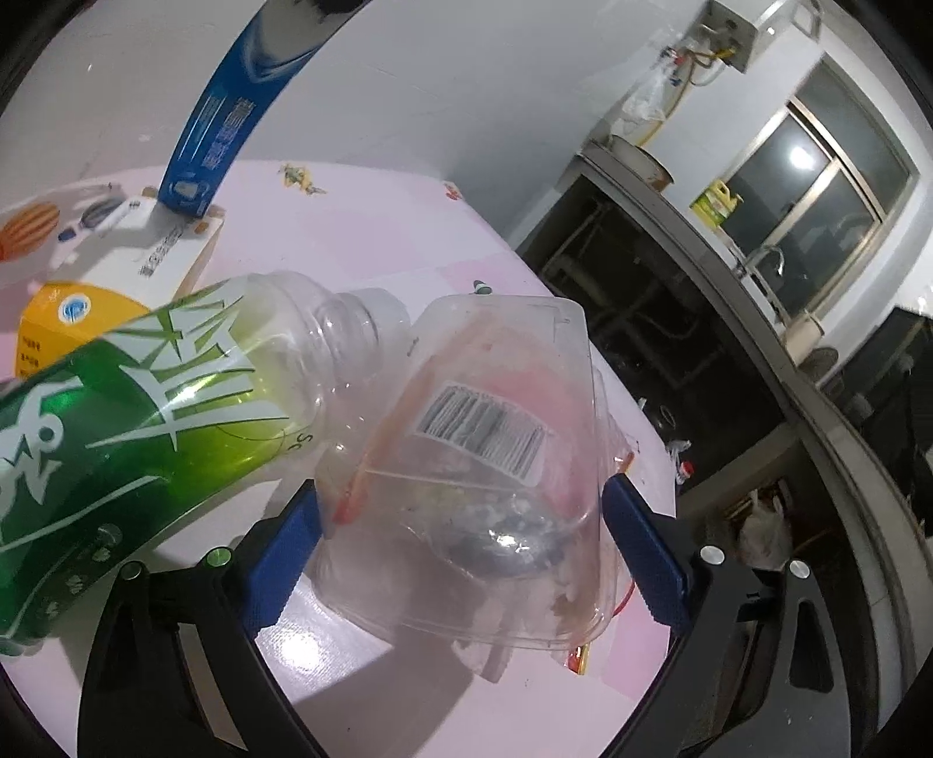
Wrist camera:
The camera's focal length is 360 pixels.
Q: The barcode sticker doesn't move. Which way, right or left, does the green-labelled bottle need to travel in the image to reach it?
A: right
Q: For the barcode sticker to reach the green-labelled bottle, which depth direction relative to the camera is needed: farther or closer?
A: closer
